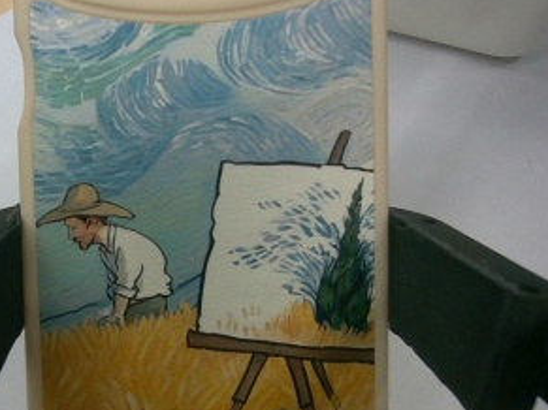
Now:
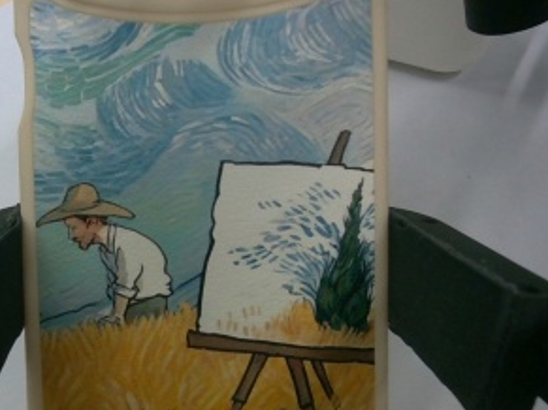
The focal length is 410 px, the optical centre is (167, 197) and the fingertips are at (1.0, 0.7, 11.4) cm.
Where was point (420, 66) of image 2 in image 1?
[476, 51]
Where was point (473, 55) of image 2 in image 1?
[537, 40]
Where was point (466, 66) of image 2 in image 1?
[526, 51]
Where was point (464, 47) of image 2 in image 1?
[524, 31]
